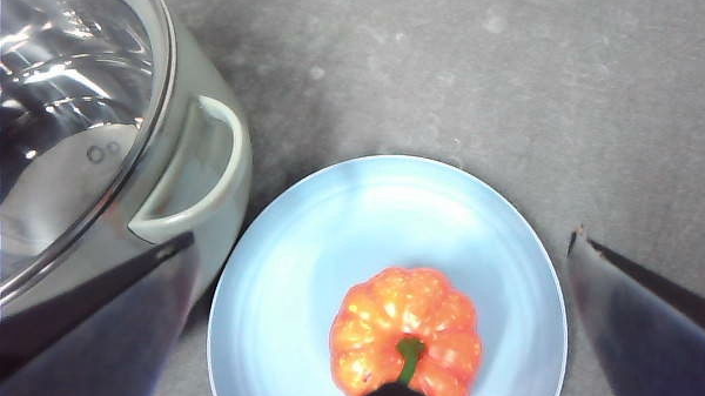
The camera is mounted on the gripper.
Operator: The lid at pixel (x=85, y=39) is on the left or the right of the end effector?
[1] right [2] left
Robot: [2]
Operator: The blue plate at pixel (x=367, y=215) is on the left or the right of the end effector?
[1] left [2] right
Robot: [1]
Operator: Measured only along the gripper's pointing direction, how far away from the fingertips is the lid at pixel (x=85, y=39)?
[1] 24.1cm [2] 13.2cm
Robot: [1]
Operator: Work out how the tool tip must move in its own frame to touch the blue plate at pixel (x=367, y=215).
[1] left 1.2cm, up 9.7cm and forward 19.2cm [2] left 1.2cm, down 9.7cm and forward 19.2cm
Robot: [2]
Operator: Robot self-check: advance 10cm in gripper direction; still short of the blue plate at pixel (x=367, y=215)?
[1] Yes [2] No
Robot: [1]
